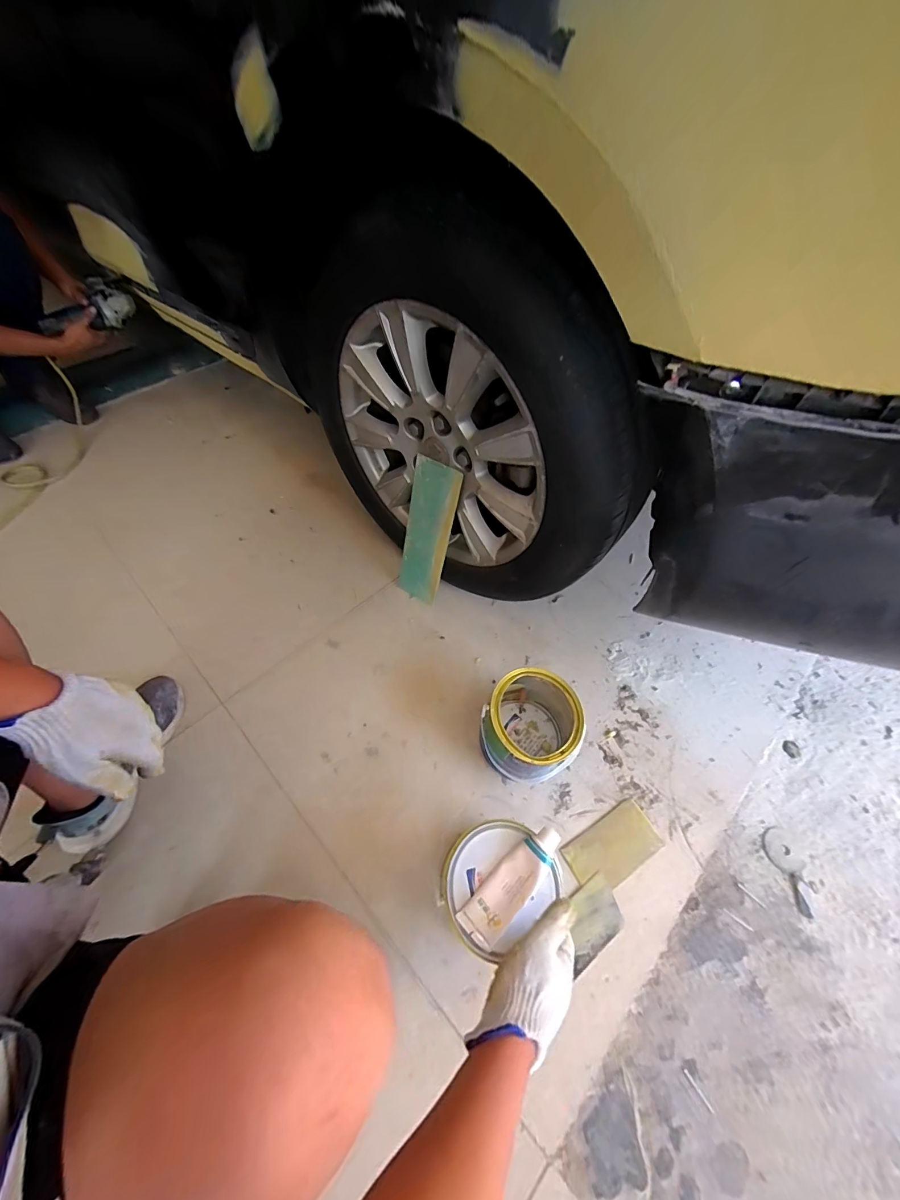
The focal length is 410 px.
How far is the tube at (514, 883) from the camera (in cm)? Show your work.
Edge pixels: (553, 828), (468, 941)
Real span ≈ 17.7 cm
Span in pixels = √((553 - 468)² + (941 - 828)²) = 141 px
Depth = focal length · real span / span in pixels = 410 · 17.7 / 141 = 51.5 cm
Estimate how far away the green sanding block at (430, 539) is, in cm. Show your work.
Edge pixels: (441, 462), (411, 597)
Real span ≈ 28.6 cm
Span in pixels = √((441 - 411)² + (597 - 462)²) = 138 px
Depth = focal length · real span / span in pixels = 410 · 28.6 / 138 = 85.0 cm
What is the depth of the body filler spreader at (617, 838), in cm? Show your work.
Edge pixels: (575, 879), (650, 822)
Real span ≈ 15.9 cm
Span in pixels = √((650 - 575)² + (879 - 822)²) = 94 px
Depth = focal length · real span / span in pixels = 410 · 15.9 / 94 = 69.4 cm
